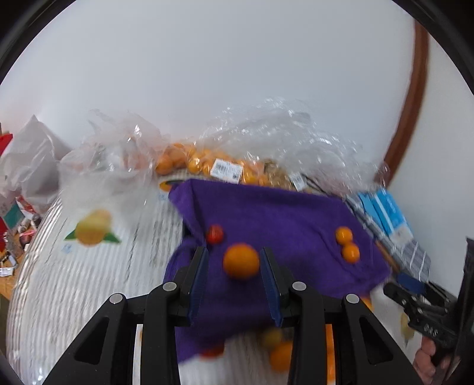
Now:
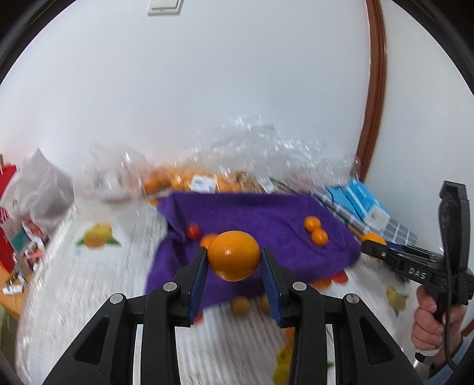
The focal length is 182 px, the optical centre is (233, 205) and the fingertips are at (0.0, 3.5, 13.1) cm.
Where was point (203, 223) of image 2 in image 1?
[225, 224]
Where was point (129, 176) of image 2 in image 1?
[138, 153]
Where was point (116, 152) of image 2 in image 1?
[121, 123]
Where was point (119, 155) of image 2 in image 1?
[126, 127]
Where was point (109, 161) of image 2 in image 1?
[112, 133]
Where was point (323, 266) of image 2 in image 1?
[350, 286]
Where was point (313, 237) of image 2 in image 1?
[345, 252]
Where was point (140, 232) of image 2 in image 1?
[146, 226]
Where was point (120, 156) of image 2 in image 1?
[127, 128]
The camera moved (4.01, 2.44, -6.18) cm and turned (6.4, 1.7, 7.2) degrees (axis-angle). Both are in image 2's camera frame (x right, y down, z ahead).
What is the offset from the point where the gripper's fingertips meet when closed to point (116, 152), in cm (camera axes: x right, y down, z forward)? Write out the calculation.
In image 1: (121, 123)
Lens distortion: too large to triangulate
Depth by eye ≈ 24.2 cm
Right of the camera ≈ -19.1 cm
Down from the camera ≈ -8.6 cm
Offset = (right, down, depth) − fingertips = (-19.1, -8.6, 24.2) − (0.0, 3.5, 13.1) = (-19.1, -12.1, 11.1) cm
Between the fingers? no
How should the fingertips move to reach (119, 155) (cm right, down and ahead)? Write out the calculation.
In image 1: (126, 127)
Lens distortion: too large to triangulate
Depth by eye ≈ 24.5 cm
Right of the camera ≈ -18.5 cm
Down from the camera ≈ -8.1 cm
Offset = (right, down, depth) − fingertips = (-18.5, -8.1, 24.5) − (0.0, 3.5, 13.1) = (-18.5, -11.6, 11.4) cm
Between the fingers? no
